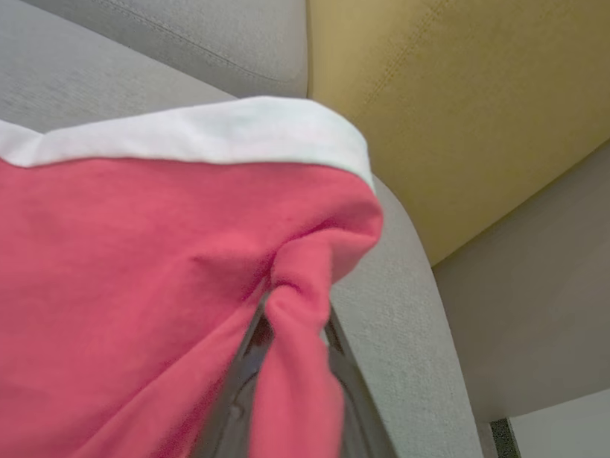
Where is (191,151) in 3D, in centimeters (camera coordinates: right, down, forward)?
(-3.8, -2.6, 12.5)

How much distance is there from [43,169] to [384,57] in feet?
1.22

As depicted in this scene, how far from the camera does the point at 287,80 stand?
18.91 inches

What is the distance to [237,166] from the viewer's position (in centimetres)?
12.1

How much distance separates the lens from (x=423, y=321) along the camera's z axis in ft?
0.88

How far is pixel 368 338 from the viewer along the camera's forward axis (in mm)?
219

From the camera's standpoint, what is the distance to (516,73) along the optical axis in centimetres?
39.1

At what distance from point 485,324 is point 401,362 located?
37.7cm

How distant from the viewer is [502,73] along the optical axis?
39.1cm

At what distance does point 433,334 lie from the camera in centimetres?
26.7

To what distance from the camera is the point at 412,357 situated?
233mm

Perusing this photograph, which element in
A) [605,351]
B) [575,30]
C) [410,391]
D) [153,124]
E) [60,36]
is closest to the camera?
[153,124]

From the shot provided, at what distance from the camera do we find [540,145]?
45.2 centimetres

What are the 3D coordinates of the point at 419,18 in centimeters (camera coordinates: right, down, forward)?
(11.1, -20.3, 38.2)

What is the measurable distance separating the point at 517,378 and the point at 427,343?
15.40 inches

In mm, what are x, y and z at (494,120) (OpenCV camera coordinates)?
(209, -119, 427)

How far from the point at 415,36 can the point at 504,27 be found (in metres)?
0.08

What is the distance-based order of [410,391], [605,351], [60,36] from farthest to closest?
1. [605,351]
2. [60,36]
3. [410,391]

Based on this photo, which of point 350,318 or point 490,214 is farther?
point 490,214

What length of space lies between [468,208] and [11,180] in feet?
1.69

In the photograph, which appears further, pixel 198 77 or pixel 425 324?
pixel 198 77

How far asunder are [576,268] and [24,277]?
550mm
